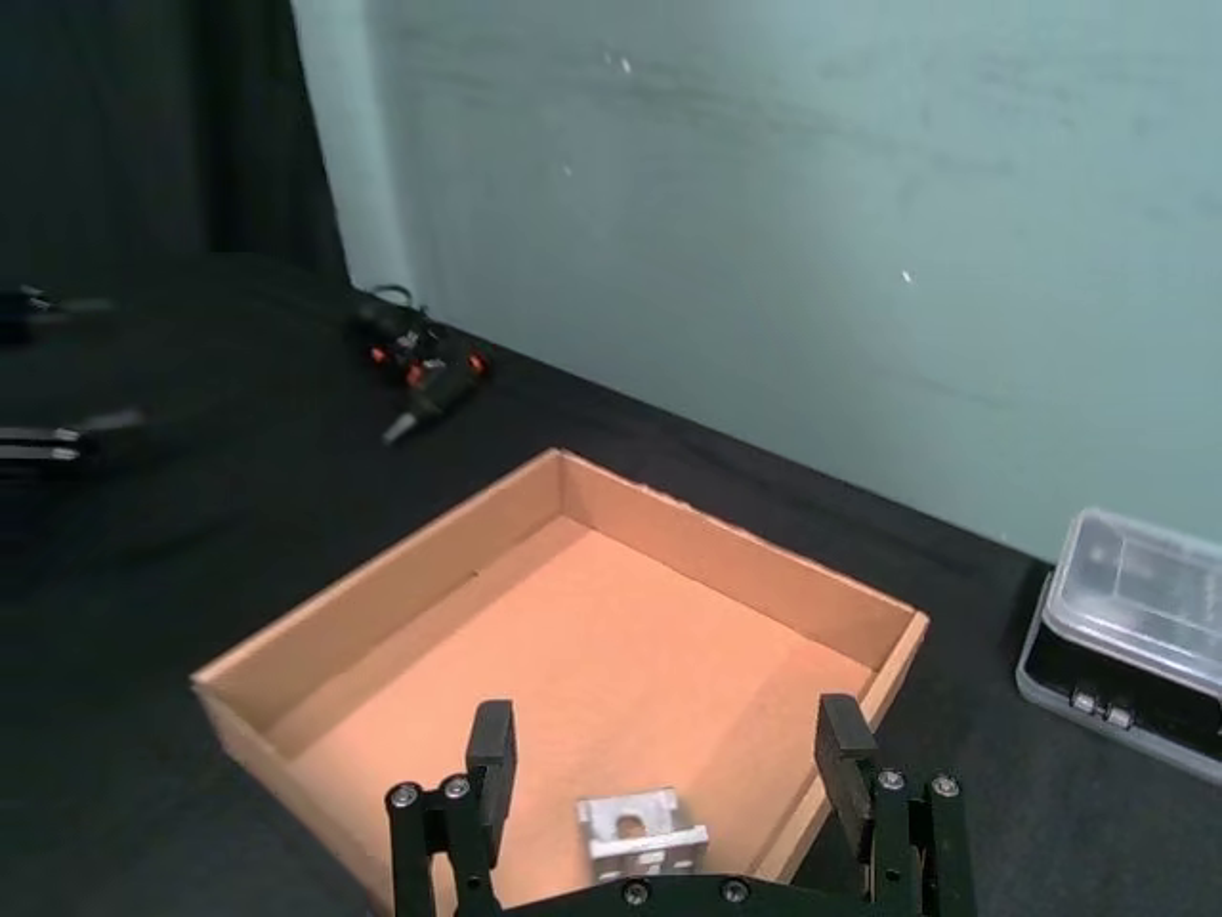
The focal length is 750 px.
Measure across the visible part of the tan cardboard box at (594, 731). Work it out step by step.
Physical size ≈ 20.7 cm
Edges: (309, 600), (814, 833)
Apparent size = sqrt((814 - 309)^2 + (833 - 600)^2) = 556 px
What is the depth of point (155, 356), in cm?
57.4
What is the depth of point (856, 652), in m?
0.334
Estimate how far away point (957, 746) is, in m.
0.300
